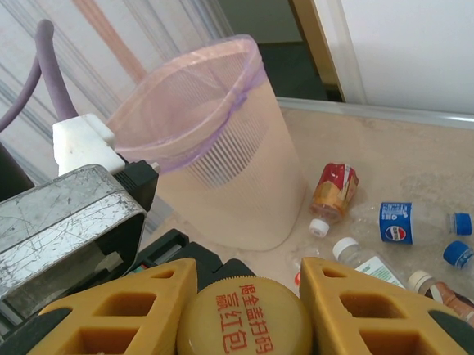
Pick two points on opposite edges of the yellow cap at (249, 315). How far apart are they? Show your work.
Real span: about 2.8 cm
Edges: (182, 315), (307, 315)
Span in the image = 307 - 182 = 125 px
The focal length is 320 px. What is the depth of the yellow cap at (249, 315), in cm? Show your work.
Depth = focal length * real span / span in the image = 320 * 2.8 / 125 = 7.2 cm
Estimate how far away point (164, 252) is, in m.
0.164
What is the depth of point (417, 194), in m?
0.532
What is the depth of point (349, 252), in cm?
47.2
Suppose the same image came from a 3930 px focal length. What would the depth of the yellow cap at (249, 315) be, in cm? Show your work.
Depth = focal length * real span / span in the image = 3930 * 2.8 / 125 = 88.0 cm
